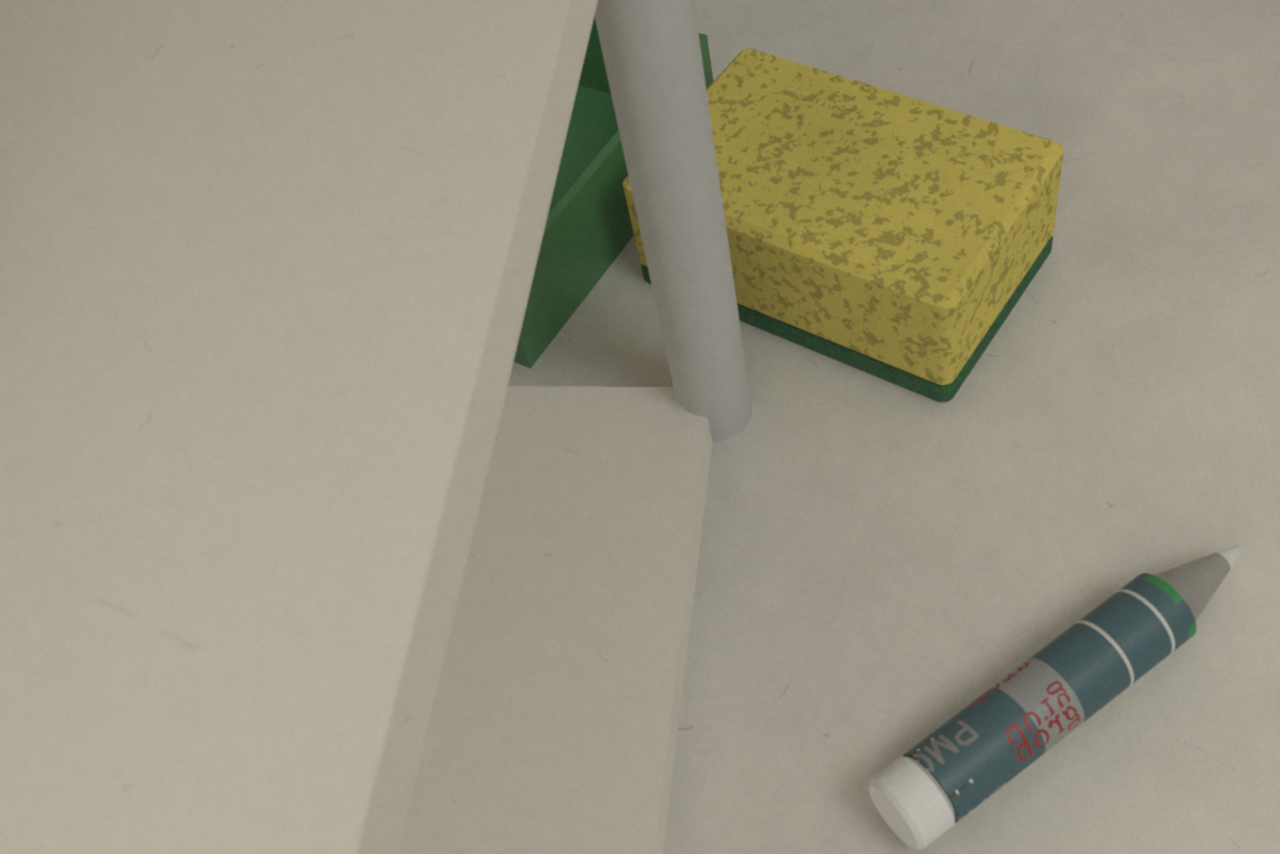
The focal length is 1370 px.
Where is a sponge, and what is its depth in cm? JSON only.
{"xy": [874, 219], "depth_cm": 32.3}
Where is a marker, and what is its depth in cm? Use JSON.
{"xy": [1044, 699], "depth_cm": 26.8}
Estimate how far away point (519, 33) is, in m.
0.19
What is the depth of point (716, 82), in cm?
36.1
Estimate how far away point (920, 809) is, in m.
0.26
